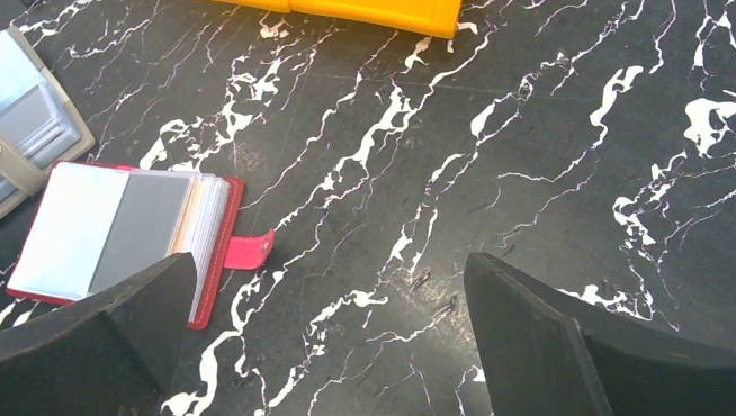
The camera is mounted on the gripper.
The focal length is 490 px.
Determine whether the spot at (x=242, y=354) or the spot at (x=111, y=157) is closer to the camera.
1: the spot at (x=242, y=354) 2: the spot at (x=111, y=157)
1
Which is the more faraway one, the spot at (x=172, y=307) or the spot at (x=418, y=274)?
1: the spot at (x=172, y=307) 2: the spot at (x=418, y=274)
2
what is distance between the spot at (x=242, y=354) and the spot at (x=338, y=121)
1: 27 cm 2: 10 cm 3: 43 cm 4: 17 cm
4
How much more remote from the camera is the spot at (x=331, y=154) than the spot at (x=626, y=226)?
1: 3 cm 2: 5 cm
2
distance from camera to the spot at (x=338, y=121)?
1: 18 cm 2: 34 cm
2
